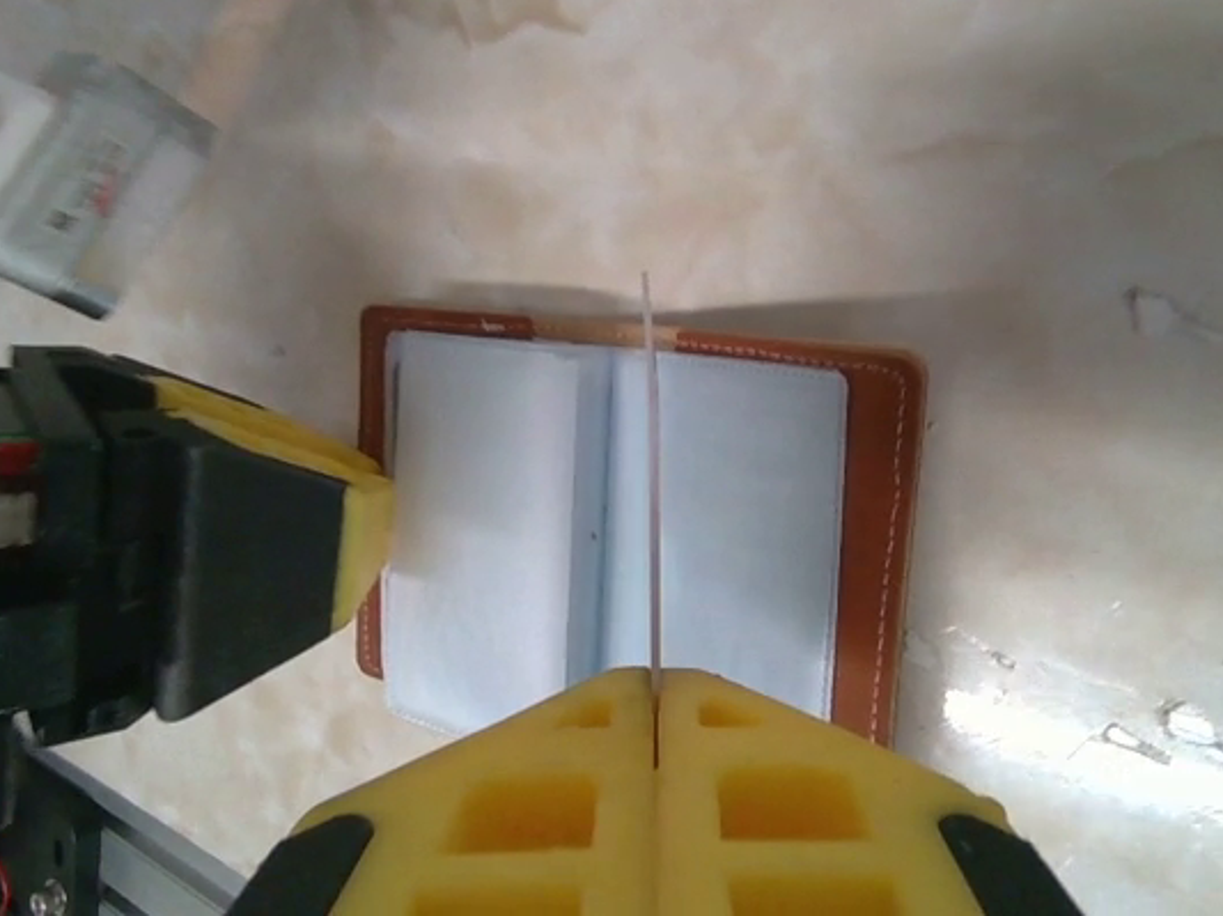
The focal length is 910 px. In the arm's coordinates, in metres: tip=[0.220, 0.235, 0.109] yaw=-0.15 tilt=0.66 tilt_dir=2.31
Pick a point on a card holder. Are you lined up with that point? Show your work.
Card holder: at (751, 501)
Spot straight below the gripper: (903, 537)
Error right in the picture ~ -0.033 m
Error up in the picture ~ 0.003 m
Picture right, in the arm's axes = (cos(yaw), sin(yaw)) = (cos(-0.15), sin(-0.15)) = (0.989, -0.149)
Picture up, in the arm's axes = (-sin(yaw), cos(yaw)) = (0.149, 0.989)
Move = error right * picture right + error up * picture up = -0.033 * (0.989, -0.149) + 0.003 * (0.149, 0.989) = (-0.032, 0.008) m
Goal = tip + move = (0.220, 0.235) + (-0.032, 0.008) = (0.188, 0.243) m
Length of the move = sqrt((-0.032)**2 + 0.008**2) = 0.033 m
Lined up (within 0.02 m)? 0.033 >= 0.02, so no
